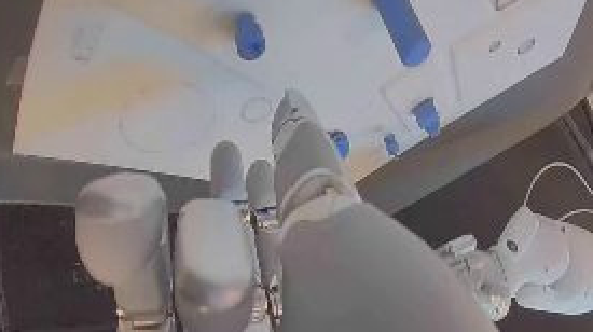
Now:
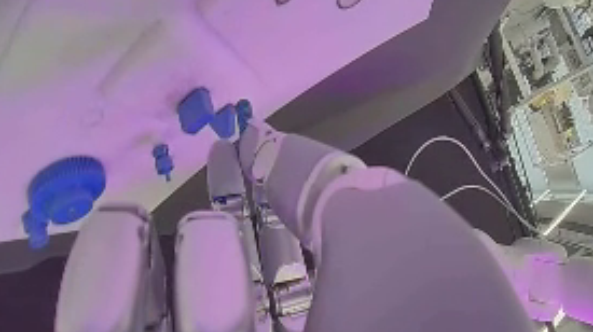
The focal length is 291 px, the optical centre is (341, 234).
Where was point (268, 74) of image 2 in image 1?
[463, 95]
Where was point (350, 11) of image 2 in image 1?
[522, 55]
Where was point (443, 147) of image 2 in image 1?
[559, 172]
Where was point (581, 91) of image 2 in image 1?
out of view
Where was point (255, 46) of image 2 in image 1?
[467, 76]
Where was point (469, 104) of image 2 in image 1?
[580, 128]
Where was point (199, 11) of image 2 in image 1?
[451, 51]
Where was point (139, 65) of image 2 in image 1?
[408, 76]
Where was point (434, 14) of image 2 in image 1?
[568, 52]
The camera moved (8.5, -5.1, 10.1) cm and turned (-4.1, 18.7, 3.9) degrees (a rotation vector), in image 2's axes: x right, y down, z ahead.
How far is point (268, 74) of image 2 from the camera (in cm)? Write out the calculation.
Match in image 1: (463, 95)
Lens distortion: too large to triangulate
Depth: about 21.1 cm
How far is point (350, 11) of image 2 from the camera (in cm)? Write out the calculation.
Match in image 1: (522, 55)
Lens distortion: too large to triangulate
Depth: about 18.9 cm
